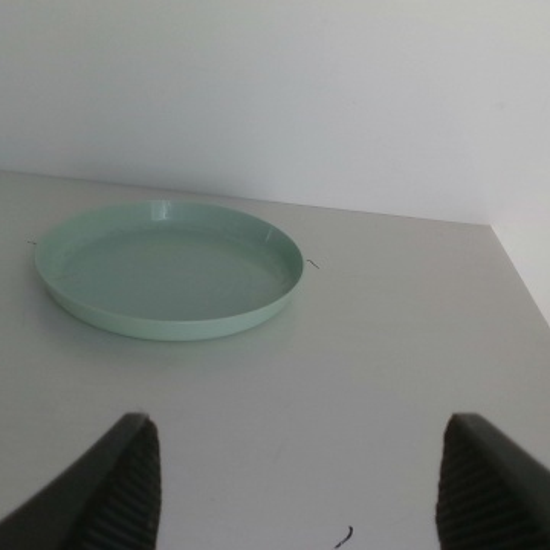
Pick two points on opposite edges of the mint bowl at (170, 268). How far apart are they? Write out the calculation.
True size ~ 17.9 cm
Edges: (37, 271), (303, 271)
Apparent size = 303 - 37 = 266 px
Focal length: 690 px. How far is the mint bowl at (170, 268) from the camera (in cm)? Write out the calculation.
Depth = focal length * true size / apparent size = 690 * 17.9 / 266 = 46.4 cm
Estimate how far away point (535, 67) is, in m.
0.580
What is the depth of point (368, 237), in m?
0.596
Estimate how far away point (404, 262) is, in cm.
56.1
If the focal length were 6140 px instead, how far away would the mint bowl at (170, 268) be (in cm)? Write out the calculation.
Depth = focal length * true size / apparent size = 6140 * 17.9 / 266 = 413.2 cm
